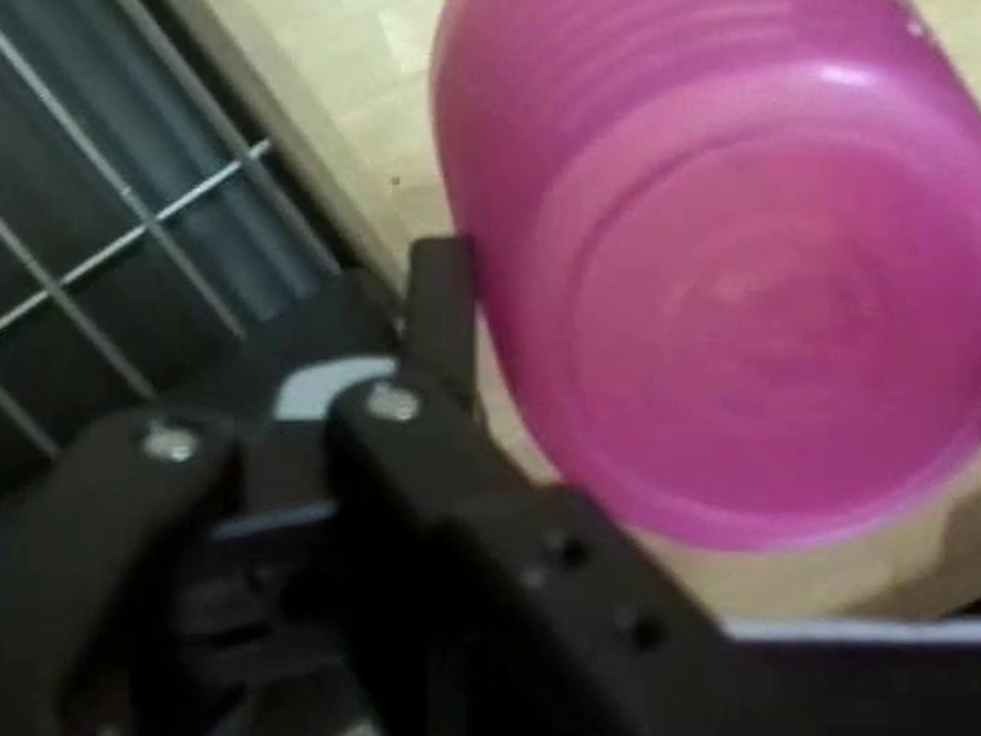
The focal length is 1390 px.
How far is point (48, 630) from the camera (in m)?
0.093
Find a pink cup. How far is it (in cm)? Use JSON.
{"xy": [744, 221], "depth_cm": 13.9}
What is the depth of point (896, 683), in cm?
9.1
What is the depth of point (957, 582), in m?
0.573
